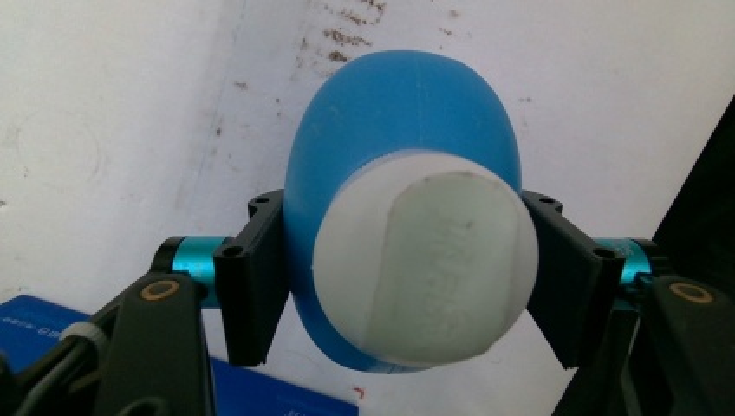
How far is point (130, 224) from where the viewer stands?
24.6cm

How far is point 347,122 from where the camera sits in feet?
0.28

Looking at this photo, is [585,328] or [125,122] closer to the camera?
[585,328]

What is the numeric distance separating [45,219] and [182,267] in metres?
0.24

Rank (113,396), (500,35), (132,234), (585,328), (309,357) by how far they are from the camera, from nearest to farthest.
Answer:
(113,396) < (585,328) < (500,35) < (132,234) < (309,357)

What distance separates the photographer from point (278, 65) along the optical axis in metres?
0.23

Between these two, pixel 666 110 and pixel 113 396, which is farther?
pixel 666 110

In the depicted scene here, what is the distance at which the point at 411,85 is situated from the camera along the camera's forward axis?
86 millimetres

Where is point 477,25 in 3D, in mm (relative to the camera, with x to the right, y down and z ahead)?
(66, -110, 224)

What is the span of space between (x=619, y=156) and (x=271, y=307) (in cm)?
25.0

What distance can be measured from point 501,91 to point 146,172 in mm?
230

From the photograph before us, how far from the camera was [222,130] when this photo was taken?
0.770ft

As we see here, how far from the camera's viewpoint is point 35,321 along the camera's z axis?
0.780 ft

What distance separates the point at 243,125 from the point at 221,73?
33mm

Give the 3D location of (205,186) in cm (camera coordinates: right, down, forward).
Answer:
(-10.5, -1.4, 24.2)

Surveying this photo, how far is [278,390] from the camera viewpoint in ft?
0.86

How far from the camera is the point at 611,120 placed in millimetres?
238

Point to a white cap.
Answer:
[425, 267]
